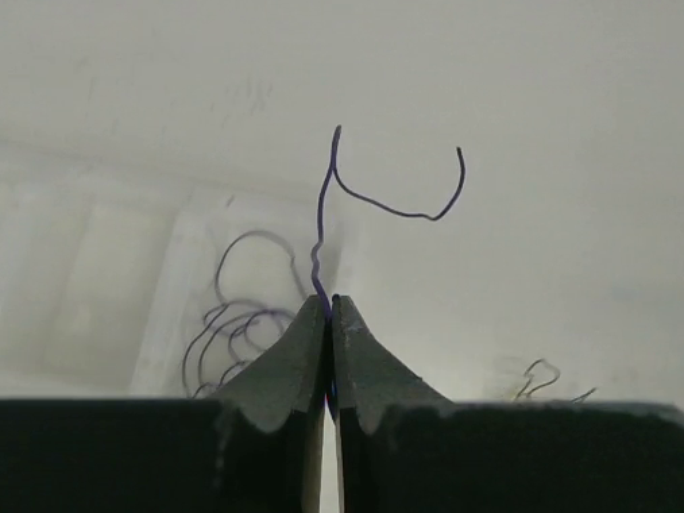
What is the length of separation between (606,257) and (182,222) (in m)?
0.35

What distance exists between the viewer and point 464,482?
0.03 m

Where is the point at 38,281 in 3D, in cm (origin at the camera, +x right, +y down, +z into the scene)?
(-23.1, 1.9, 39.7)

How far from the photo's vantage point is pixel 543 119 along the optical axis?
48.7 centimetres

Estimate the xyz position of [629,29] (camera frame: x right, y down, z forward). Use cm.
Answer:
(27.9, -22.1, 51.2)

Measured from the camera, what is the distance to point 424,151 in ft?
1.57

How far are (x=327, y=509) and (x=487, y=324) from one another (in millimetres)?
358

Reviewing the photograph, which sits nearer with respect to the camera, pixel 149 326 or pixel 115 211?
pixel 149 326

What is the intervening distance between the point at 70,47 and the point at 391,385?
532 millimetres

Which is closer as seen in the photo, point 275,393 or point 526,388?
point 275,393

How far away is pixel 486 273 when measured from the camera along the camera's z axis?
1.496 ft

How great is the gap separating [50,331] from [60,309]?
1.9 centimetres

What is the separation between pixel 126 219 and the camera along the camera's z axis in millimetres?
455

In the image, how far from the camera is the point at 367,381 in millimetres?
86

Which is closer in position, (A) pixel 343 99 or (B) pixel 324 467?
(B) pixel 324 467

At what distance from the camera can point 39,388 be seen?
1.148ft

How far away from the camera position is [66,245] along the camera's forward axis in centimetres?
42.8
